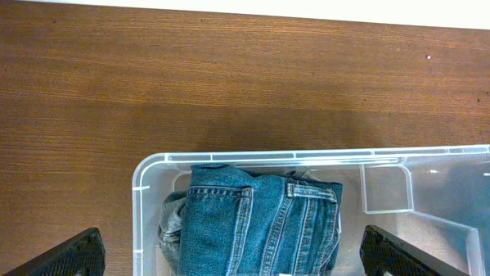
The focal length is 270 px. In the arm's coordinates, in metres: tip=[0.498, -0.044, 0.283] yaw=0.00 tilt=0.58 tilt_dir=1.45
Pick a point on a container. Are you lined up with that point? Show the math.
Container: pixel (420, 190)
Spot straight below the gripper: (220, 203)
Offset right in the picture ≈ 0.312 m
Offset up in the picture ≈ 0.008 m
Picture right, in the arm's axes = (cos(yaw), sin(yaw)) = (cos(0.00), sin(0.00)) = (1.000, 0.000)
Picture up, in the arm's axes = (-sin(yaw), cos(yaw)) = (0.000, 1.000)
Move = offset right * picture right + offset up * picture up = 0.312 * (1.000, 0.000) + 0.008 * (0.000, 1.000) = (0.312, 0.008) m
New position = tip + move = (0.498, -0.044) + (0.312, 0.008) = (0.810, -0.036) m
Distance to move = sqrt(0.312^2 + 0.008^2) = 0.312 m
Lined up (within 0.02 m)? 0.312 >= 0.02, so no
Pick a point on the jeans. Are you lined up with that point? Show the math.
Jeans: pixel (260, 236)
Spot straight below the gripper: (220, 203)
Offset right in the picture ≈ 0.042 m
Offset up in the picture ≈ -0.036 m
Picture right, in the arm's axes = (cos(yaw), sin(yaw)) = (cos(0.00), sin(0.00)) = (1.000, 0.000)
Picture up, in the arm's axes = (-sin(yaw), cos(yaw)) = (0.000, 1.000)
Move = offset right * picture right + offset up * picture up = 0.042 * (1.000, 0.000) + (-0.036) * (0.000, 1.000) = (0.042, -0.036) m
New position = tip + move = (0.498, -0.044) + (0.042, -0.036) = (0.540, -0.080) m
Distance to move = sqrt(0.042^2 + (-0.036)^2) = 0.055 m
Lined up (within 0.02 m)? 0.055 >= 0.02, so no
